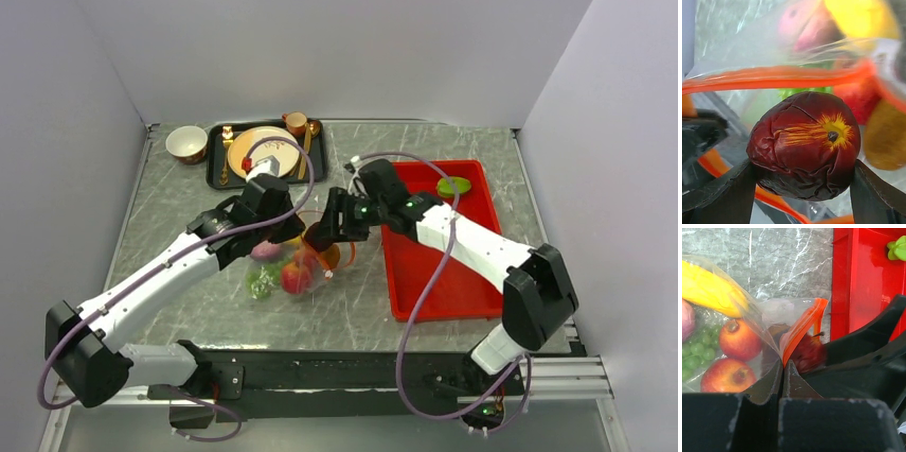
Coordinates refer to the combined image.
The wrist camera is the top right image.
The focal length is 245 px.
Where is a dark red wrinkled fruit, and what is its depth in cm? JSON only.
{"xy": [807, 143], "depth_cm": 11.9}
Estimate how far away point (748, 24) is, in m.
0.42
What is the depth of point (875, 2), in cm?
21.7
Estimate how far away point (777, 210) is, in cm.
48.0
